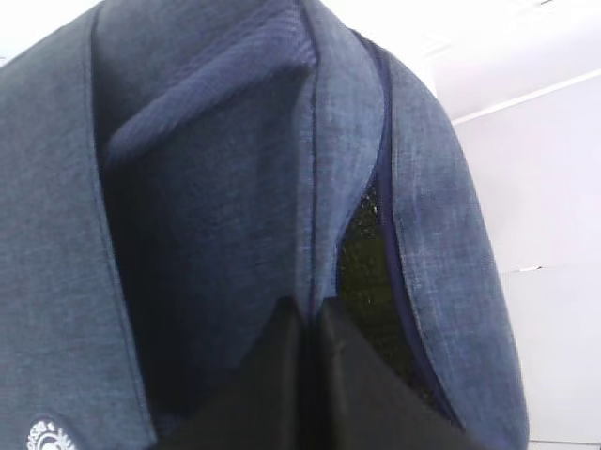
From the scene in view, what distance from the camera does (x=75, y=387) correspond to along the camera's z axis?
0.351 feet

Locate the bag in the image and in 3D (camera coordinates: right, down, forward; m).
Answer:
(197, 187), at (-0.026, -0.006, 0.115)

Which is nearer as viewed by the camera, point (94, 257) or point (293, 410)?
point (293, 410)

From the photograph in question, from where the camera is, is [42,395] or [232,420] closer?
[232,420]

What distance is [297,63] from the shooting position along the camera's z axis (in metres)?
0.106

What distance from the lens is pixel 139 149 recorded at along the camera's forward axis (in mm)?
116

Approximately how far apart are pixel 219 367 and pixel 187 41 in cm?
8.2

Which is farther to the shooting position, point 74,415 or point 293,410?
point 74,415

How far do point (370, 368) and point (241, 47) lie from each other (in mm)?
77

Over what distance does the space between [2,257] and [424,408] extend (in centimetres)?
10.0

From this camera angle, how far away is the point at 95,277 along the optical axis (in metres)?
0.105

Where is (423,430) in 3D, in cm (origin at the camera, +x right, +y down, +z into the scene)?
(1.7, 3.1, 6.5)

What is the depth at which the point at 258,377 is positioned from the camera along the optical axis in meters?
0.080

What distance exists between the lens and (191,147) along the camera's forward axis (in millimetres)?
115

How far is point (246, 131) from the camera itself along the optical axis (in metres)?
0.112

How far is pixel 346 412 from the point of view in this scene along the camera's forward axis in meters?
0.071

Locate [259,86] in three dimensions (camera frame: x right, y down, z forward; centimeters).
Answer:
(-1.0, -3.0, 11.0)
